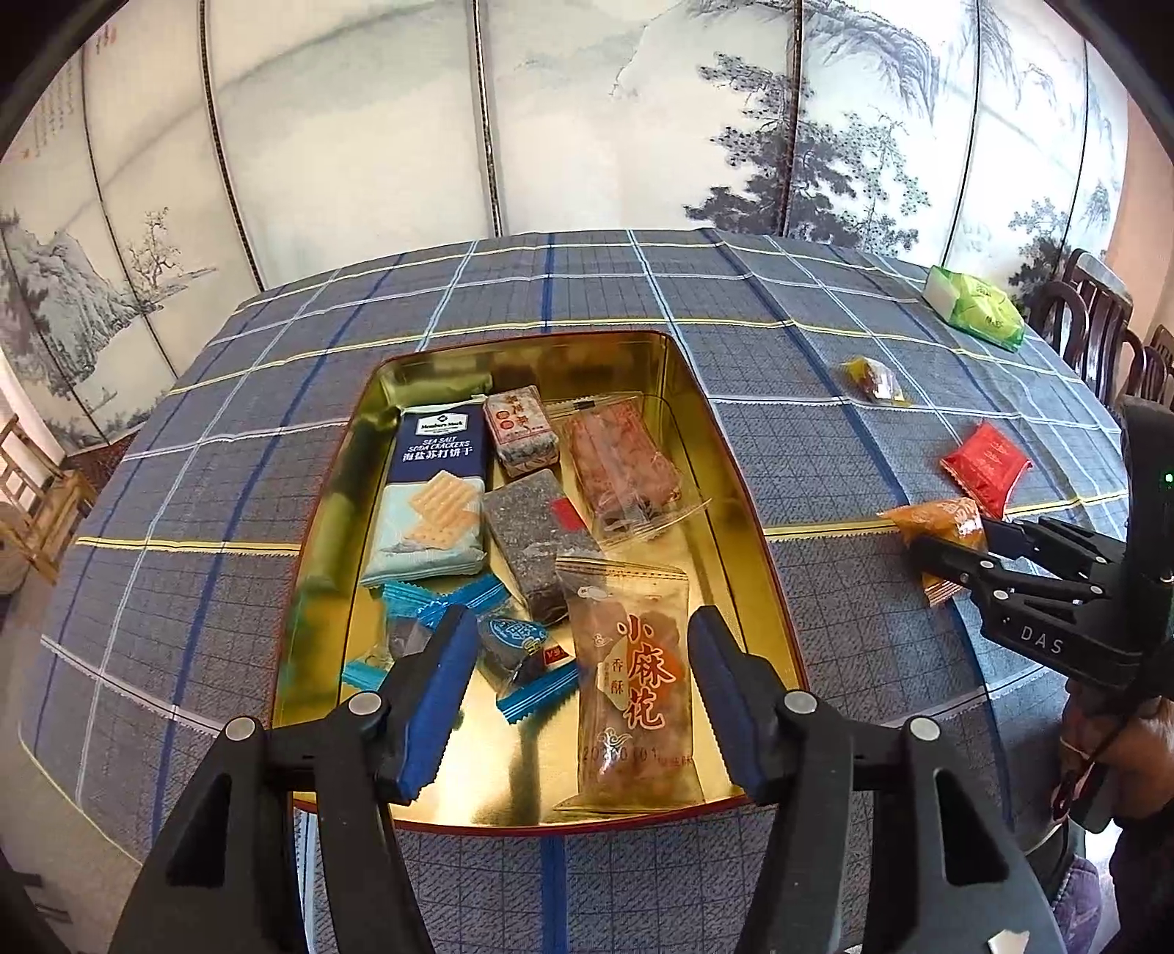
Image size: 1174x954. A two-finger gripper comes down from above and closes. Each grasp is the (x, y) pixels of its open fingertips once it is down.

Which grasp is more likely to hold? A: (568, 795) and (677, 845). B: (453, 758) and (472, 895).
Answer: B

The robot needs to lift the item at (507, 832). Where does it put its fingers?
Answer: [[533, 751], [589, 900]]

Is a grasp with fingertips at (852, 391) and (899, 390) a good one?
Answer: Yes

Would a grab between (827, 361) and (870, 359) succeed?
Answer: No

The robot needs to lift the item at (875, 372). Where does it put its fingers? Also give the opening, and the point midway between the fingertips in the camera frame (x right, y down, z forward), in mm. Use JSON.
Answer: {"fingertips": [[851, 360], [886, 419]], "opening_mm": 76, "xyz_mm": [216, -85, 288]}

